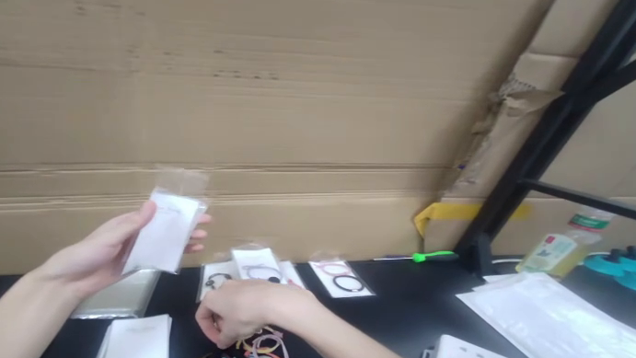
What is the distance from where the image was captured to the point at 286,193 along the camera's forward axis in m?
0.47

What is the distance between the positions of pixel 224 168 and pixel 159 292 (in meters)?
0.26

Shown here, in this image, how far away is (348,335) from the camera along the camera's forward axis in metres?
0.22

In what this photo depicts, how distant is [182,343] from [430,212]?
504 mm

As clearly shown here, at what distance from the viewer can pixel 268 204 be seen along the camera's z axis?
0.46 m

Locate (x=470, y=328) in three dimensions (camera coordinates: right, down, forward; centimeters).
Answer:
(22.4, 29.2, 43.2)

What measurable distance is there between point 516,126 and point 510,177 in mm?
108

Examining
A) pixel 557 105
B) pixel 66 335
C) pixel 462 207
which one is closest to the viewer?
pixel 66 335

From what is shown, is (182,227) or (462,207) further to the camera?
(462,207)

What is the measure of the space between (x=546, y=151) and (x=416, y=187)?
0.19 metres

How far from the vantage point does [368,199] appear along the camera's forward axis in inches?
20.76

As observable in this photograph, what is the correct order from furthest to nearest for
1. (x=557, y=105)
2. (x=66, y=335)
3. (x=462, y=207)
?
1. (x=462, y=207)
2. (x=557, y=105)
3. (x=66, y=335)

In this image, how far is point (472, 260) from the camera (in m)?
0.61

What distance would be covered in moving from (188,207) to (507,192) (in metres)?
0.54

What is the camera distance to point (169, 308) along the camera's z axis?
1.073ft

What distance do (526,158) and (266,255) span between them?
0.46 metres

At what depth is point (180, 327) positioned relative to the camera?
0.30 m

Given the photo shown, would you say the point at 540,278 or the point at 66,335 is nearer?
the point at 66,335

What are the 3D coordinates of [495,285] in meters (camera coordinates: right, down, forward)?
(0.302, 0.244, 0.532)

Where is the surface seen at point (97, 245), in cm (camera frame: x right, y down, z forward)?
(-18.6, 7.1, 19.9)

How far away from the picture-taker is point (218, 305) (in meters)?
0.25

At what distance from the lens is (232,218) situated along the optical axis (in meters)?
0.44
